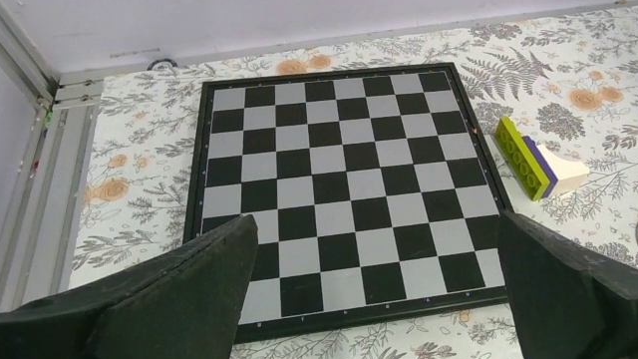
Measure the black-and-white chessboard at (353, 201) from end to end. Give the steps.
Actual size: about 31.1 cm
Edges: (188, 215), (501, 189)
Apparent size = sqrt((501 - 188)^2 + (215 - 189)^2) = 314 px
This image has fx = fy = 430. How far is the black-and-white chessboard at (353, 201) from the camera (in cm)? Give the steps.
Depth = focal length * actual size / apparent size = 430 * 31.1 / 314 = 42.6 cm
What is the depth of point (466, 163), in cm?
45.8
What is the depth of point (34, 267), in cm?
40.3
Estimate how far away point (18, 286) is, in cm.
39.7
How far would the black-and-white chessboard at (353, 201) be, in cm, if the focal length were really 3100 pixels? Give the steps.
Depth = focal length * actual size / apparent size = 3100 * 31.1 / 314 = 307.0 cm
